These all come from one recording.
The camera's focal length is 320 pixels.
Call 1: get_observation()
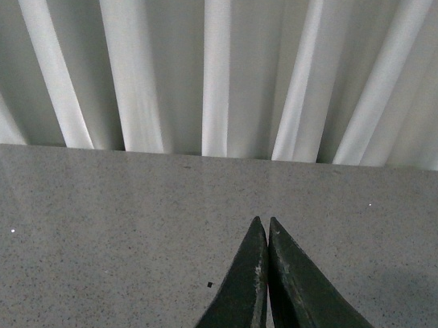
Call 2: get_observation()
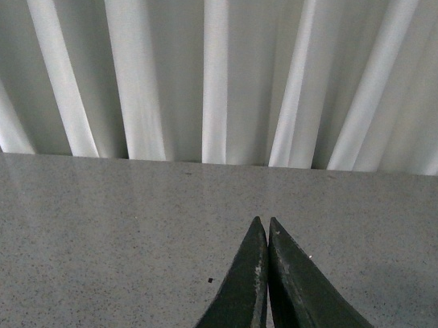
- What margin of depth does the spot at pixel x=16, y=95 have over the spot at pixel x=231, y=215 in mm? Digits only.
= 106
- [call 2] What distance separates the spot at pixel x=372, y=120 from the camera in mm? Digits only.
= 569
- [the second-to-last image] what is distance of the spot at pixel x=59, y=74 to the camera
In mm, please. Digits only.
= 535
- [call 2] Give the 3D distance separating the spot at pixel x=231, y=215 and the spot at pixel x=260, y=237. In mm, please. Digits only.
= 436
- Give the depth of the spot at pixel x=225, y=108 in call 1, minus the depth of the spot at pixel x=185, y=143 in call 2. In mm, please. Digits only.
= -118
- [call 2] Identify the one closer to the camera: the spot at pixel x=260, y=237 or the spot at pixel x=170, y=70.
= spot at pixel x=260, y=237
